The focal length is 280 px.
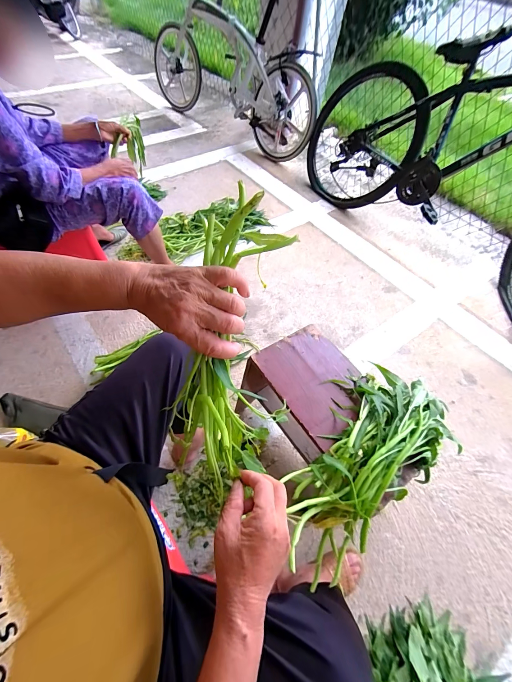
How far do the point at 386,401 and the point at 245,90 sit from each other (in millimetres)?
2085

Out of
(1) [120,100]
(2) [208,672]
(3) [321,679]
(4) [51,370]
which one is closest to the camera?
(2) [208,672]

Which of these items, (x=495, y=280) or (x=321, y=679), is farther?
(x=495, y=280)

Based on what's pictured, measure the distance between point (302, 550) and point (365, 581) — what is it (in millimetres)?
167

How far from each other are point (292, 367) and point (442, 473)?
63.7 cm

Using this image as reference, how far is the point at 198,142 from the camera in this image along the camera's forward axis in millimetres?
1880

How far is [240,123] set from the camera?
195.8 cm

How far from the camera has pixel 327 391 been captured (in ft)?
2.148

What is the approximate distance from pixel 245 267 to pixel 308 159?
0.918 meters

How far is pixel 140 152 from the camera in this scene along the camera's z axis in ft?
3.765

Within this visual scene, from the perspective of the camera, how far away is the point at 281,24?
1731 millimetres

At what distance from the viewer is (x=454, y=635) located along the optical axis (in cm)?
69.1

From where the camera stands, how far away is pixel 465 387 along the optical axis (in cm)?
108.1

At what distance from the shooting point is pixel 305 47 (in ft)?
5.257

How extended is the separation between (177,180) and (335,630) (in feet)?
6.170

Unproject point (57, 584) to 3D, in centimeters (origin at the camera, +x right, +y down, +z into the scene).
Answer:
(-15.2, 18.6, 20.3)

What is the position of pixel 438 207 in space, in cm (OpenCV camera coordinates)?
(98.9, -73.1, 164.6)

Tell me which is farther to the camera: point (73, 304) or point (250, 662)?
point (73, 304)

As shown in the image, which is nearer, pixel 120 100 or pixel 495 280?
pixel 495 280

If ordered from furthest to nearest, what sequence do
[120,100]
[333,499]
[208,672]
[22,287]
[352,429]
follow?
1. [120,100]
2. [352,429]
3. [333,499]
4. [22,287]
5. [208,672]

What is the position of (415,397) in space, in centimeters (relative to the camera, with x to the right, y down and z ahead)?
(33.0, 11.9, 61.9)

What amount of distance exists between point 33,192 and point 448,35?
1789 millimetres

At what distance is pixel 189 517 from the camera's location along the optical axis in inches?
29.72
